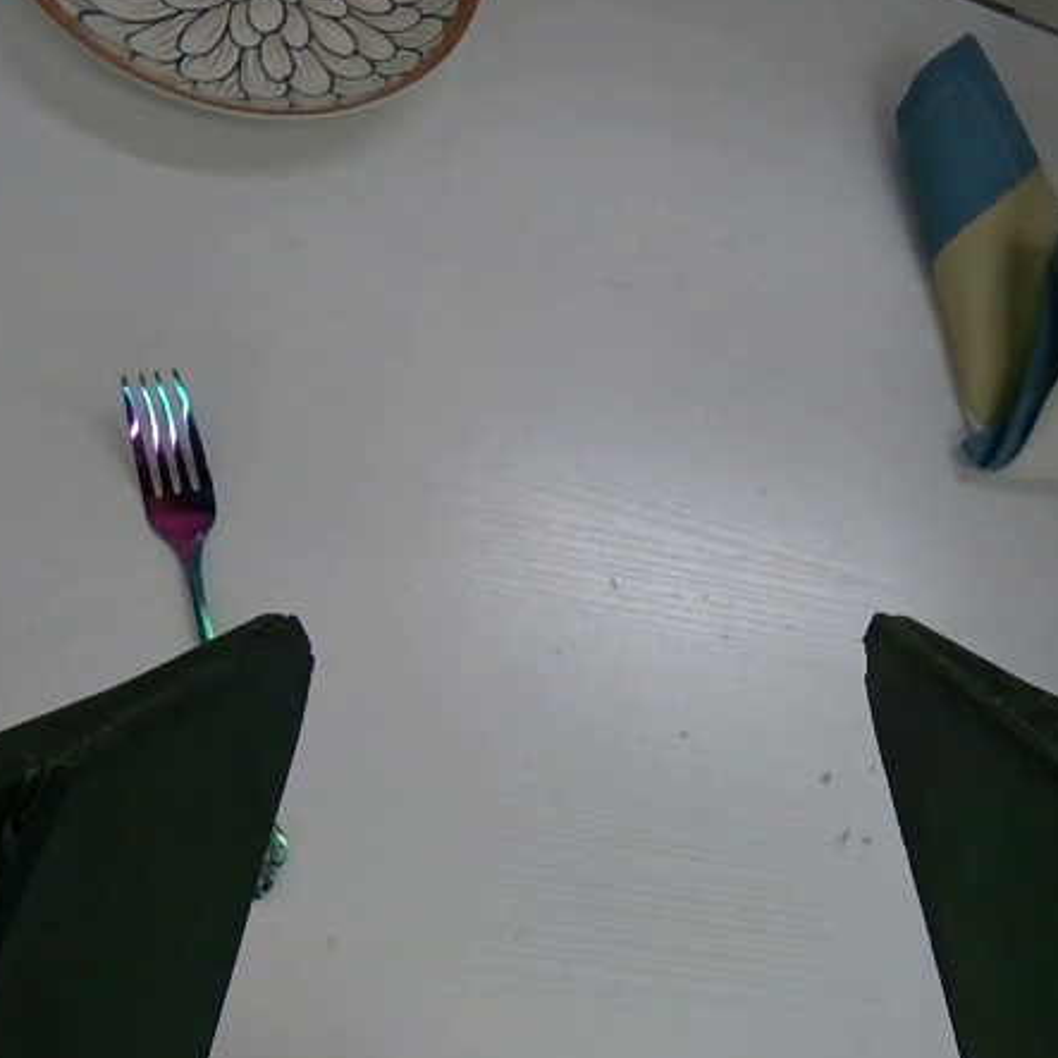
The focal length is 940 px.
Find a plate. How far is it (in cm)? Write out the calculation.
Pixel: (271, 32)
Edges: (70, 33), (462, 33)
Size in the image = 462 − 70 = 392 px
Actual size ≈ 16.0 cm
Distance from the camera = focal length × actual size ÷ size in the image = 940 × 16.0 ÷ 392 = 38.4 cm
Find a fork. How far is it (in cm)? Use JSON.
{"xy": [170, 454], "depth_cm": 36.7}
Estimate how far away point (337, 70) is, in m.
0.43
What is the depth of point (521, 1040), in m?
0.36
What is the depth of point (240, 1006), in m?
0.33
